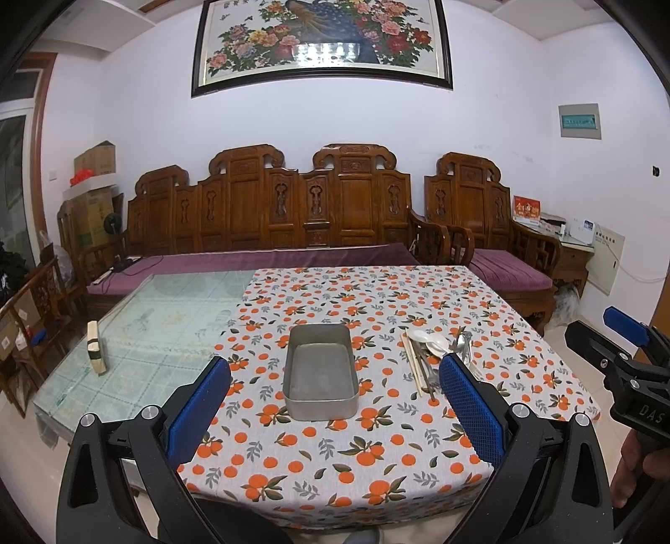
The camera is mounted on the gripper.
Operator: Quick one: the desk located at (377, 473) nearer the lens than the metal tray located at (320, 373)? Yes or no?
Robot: yes
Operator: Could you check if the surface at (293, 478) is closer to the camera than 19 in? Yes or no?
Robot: yes
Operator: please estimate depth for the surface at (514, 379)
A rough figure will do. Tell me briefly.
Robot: The depth is 16 in.
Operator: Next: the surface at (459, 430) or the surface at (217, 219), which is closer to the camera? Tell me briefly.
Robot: The surface at (459, 430) sits closer.
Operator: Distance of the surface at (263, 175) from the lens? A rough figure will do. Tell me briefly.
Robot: It's 59 in away.
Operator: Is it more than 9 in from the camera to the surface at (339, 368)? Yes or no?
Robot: yes
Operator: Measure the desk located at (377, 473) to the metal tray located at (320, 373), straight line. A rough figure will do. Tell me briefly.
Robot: Roughly 9 in.
